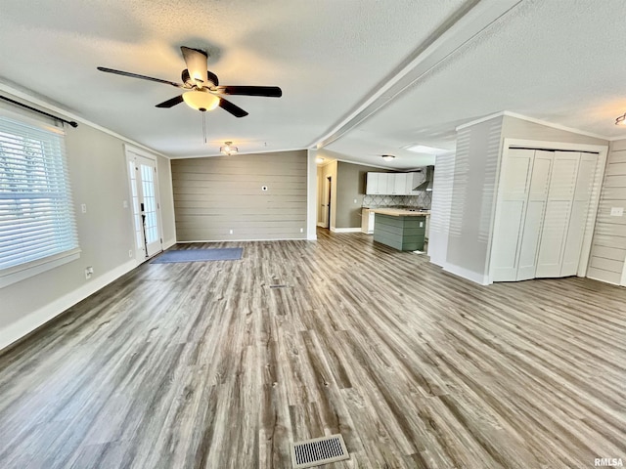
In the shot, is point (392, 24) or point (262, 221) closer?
point (392, 24)

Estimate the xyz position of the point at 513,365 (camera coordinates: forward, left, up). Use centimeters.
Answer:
(211, -166, -109)

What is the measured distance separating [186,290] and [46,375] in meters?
1.78

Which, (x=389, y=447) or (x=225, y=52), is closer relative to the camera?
(x=389, y=447)

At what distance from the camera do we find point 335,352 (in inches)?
89.6

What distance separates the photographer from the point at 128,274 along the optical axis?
4398 mm

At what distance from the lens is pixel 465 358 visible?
7.25 ft

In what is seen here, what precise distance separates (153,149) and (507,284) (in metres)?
7.39

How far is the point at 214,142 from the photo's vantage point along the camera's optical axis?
545 cm

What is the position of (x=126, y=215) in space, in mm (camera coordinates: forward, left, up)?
(4535, 3318, 340)

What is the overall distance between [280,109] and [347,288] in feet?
9.14

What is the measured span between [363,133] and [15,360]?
5490 millimetres

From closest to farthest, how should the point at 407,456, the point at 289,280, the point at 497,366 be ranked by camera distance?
the point at 407,456 → the point at 497,366 → the point at 289,280

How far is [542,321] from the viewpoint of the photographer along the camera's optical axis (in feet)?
9.35

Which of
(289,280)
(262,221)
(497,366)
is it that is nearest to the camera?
(497,366)

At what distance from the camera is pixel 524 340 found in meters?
2.47

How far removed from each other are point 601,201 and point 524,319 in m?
3.13

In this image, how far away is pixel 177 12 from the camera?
1607mm

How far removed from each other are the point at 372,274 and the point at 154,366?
3.43 metres

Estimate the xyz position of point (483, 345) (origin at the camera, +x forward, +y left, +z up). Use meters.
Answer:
(2.40, -1.61, -1.05)

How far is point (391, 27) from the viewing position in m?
1.86

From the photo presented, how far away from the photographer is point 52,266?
9.25 feet

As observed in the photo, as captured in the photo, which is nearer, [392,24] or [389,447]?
[389,447]
